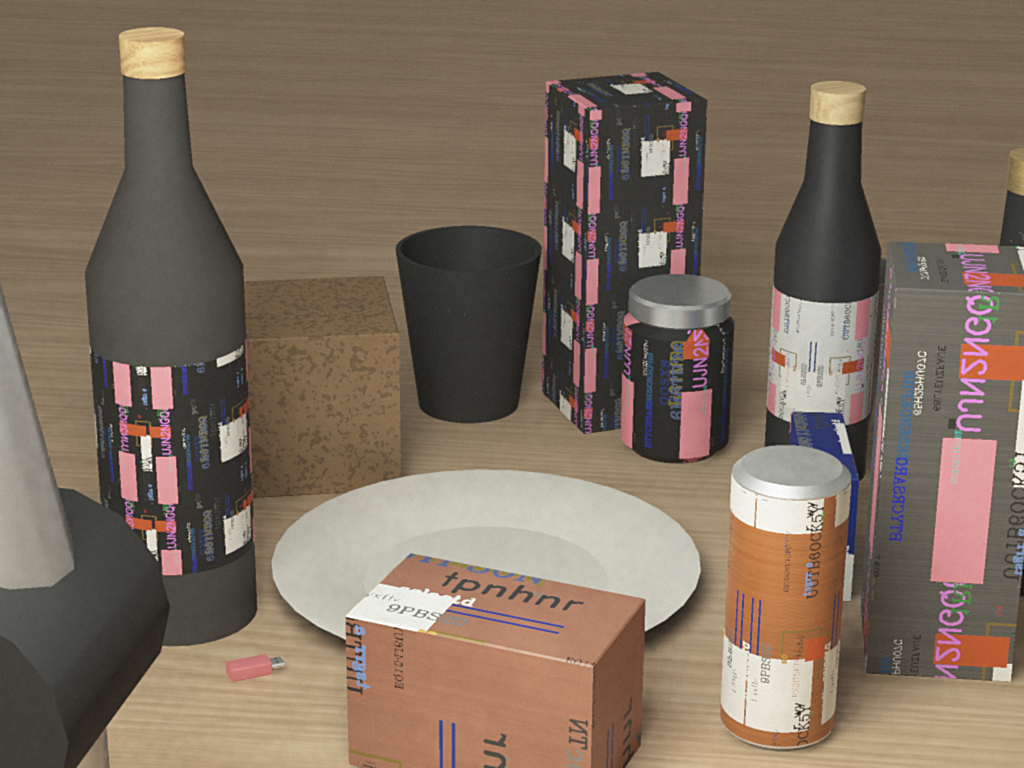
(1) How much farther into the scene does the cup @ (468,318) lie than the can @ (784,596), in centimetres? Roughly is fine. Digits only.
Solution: 35
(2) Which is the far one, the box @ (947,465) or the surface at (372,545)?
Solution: surface at (372,545)
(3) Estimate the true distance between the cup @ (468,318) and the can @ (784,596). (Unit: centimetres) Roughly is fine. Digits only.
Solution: 40
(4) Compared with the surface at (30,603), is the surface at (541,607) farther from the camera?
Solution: Yes.
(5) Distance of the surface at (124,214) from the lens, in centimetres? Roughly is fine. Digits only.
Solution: 104
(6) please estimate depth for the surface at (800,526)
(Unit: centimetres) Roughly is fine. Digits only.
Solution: 97
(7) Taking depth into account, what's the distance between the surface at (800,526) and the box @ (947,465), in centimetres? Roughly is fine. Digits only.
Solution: 11
